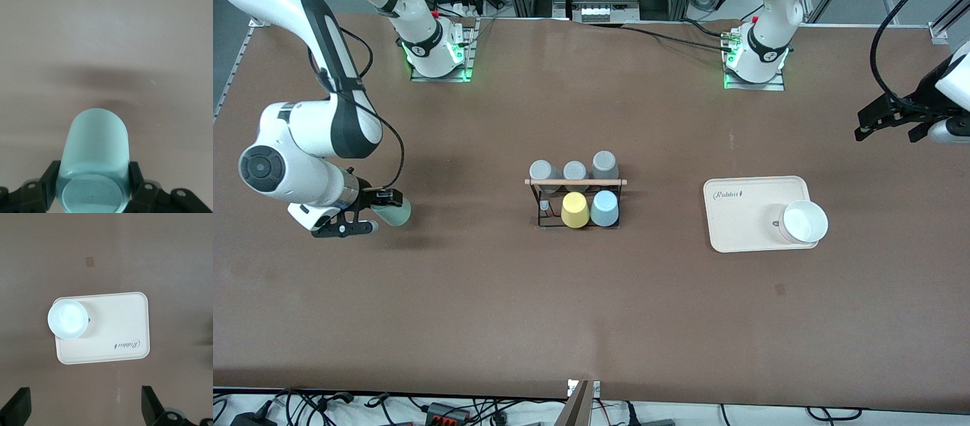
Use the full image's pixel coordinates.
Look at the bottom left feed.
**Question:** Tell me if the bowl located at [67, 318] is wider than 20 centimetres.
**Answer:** nope

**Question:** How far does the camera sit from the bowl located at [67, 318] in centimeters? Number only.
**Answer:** 59

